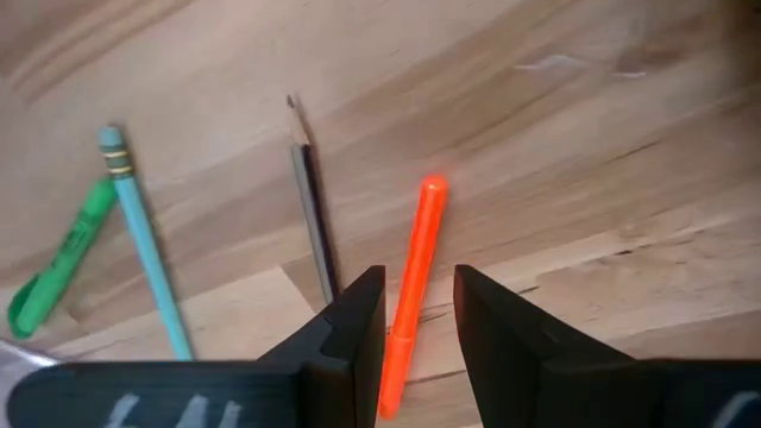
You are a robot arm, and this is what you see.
How far away along the pointing direction is the teal pencil from the gripper fingertips?
A) 60.6 centimetres
B) 27.6 centimetres
C) 5.7 centimetres
D) 12.5 centimetres
Answer: C
How far away along the pointing direction is the dark grey pencil-like stick from the gripper fingertips?
A) 2.9 centimetres
B) 4.6 centimetres
Answer: B
How far away along the pointing direction is the red-orange pen at x=400, y=344 from the gripper fingertips?
A) 9.6 centimetres
B) 13.4 centimetres
C) 4.9 centimetres
D) 6.8 centimetres
Answer: C
How far away along the pointing direction is the green pen at x=36, y=299 from the gripper fingertips?
A) 1.9 centimetres
B) 17.2 centimetres
C) 3.9 centimetres
D) 8.2 centimetres
Answer: D
Is the gripper pointing at the dark grey pencil-like stick tightly enough, meaning within 2.7 centimetres?
A) Yes
B) No
Answer: B
How far above or below the gripper's pointing line does the teal pencil sit in the in-hand camera?
A) down: 2.9 centimetres
B) up: 2.9 centimetres
Answer: B
